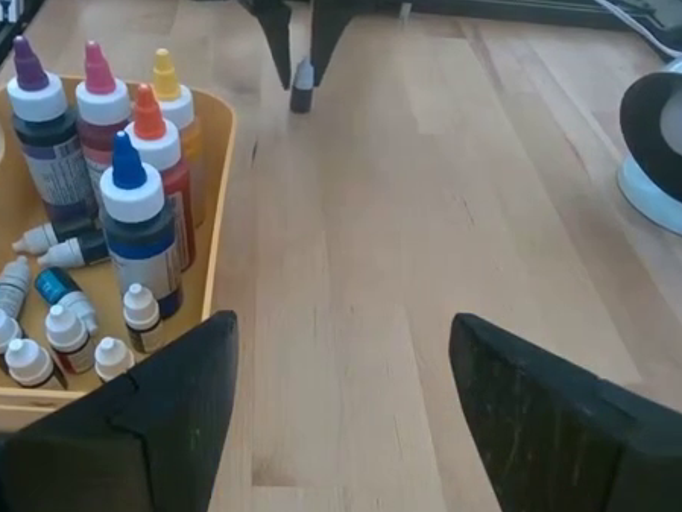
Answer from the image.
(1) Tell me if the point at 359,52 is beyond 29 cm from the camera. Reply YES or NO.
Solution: YES
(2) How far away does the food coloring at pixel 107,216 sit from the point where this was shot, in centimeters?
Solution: around 21.8 cm
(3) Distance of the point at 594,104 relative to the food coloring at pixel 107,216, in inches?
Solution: around 19.3 in
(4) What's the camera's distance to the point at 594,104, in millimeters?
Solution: around 520 mm
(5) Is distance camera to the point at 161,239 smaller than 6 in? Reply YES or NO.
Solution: NO
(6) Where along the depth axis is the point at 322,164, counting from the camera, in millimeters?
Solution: around 390 mm
